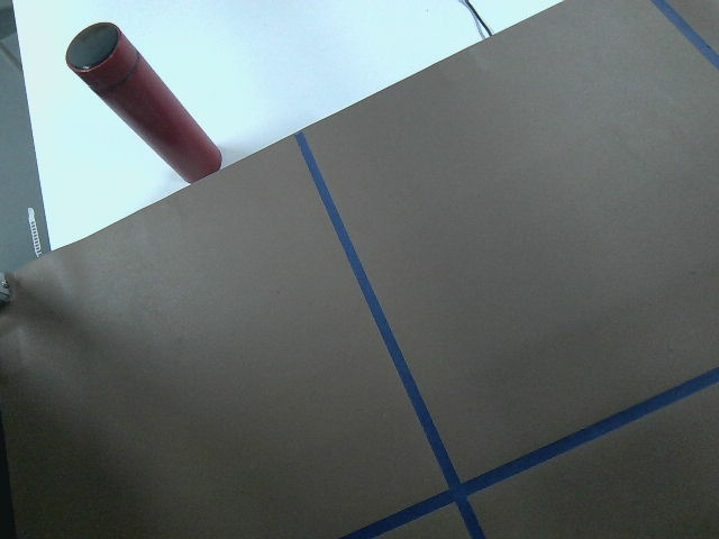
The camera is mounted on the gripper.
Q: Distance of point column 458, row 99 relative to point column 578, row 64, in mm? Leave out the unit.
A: 124
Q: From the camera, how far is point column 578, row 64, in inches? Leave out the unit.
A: 21.1
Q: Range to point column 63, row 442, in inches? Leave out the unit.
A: 20.1
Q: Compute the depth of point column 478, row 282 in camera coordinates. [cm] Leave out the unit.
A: 47.8
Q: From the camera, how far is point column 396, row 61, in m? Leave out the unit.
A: 0.719
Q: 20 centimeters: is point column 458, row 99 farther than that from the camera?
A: yes
